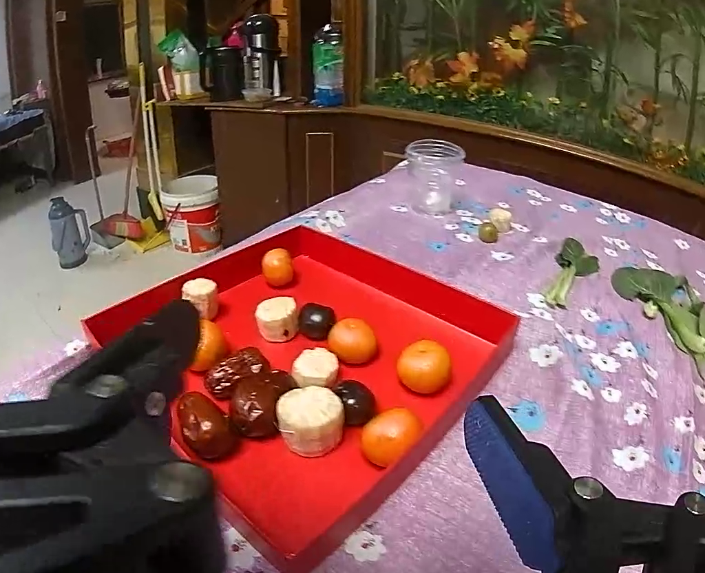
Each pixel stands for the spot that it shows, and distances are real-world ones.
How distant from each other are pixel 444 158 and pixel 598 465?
0.397m

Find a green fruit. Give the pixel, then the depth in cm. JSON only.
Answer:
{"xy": [488, 233], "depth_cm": 48.0}

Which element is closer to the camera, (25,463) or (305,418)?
(25,463)

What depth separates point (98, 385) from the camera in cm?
6.3

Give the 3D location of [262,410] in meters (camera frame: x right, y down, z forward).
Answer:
(-0.050, 0.070, 0.228)

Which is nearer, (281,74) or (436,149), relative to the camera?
(436,149)

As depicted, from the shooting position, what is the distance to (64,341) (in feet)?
0.920

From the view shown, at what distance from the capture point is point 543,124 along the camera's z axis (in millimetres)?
1229

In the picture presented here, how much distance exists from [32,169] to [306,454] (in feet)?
14.169

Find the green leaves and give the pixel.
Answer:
(688, 321)

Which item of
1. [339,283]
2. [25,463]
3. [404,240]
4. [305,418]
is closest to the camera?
[25,463]

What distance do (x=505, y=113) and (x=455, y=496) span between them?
1.352 meters

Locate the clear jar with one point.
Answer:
(434, 177)

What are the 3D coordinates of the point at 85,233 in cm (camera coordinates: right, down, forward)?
(-140.5, -27.9, 189.9)

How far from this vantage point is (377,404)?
0.878ft

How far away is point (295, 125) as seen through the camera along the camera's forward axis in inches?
58.58

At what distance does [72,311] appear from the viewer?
60.43 inches

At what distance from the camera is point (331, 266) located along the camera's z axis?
413 mm

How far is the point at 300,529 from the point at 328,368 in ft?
0.358

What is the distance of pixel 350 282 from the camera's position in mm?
395
